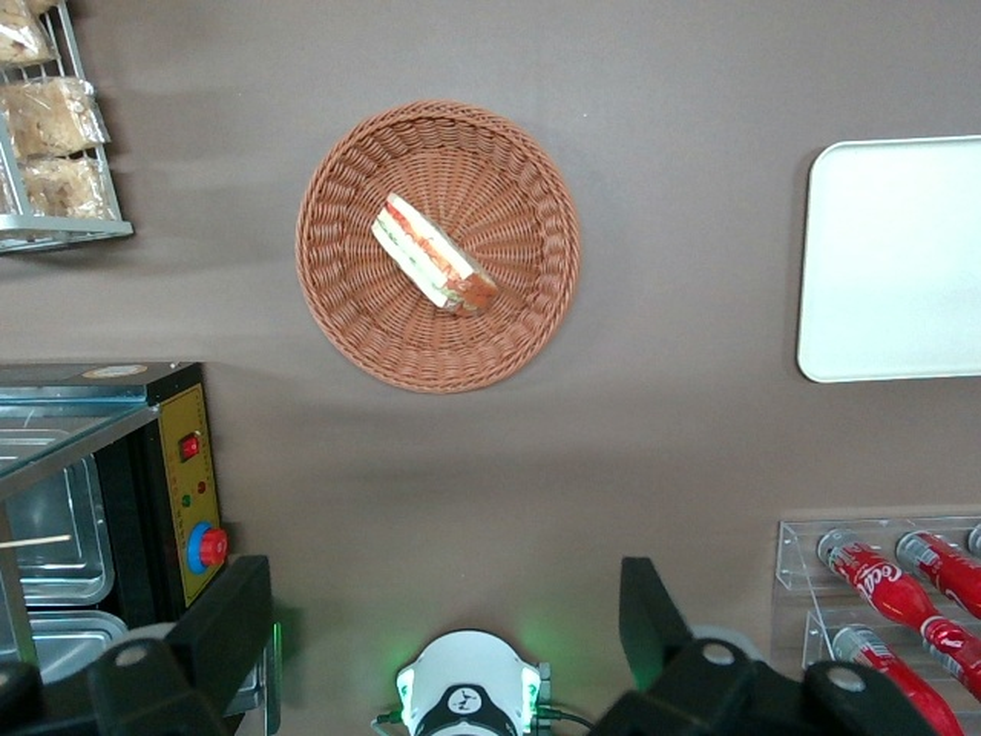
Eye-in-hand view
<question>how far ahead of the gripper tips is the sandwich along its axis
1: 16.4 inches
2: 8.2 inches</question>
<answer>1</answer>
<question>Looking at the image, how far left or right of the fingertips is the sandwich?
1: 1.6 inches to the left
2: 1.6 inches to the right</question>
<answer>1</answer>
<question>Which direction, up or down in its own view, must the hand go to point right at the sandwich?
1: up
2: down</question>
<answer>1</answer>
